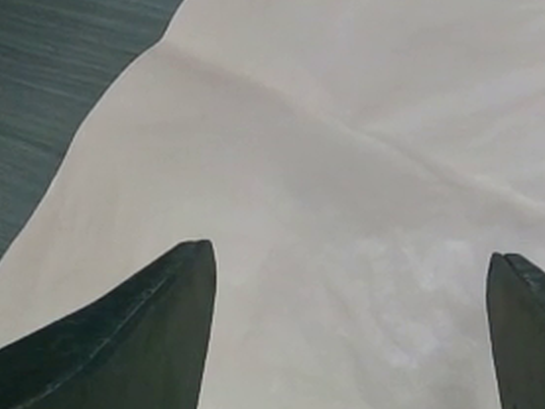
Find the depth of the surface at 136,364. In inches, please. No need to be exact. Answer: Around 4 inches.
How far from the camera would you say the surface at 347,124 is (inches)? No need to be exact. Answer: Around 15 inches.
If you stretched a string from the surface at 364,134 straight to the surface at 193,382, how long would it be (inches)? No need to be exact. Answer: Around 10 inches.
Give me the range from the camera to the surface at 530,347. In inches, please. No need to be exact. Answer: Around 4 inches.
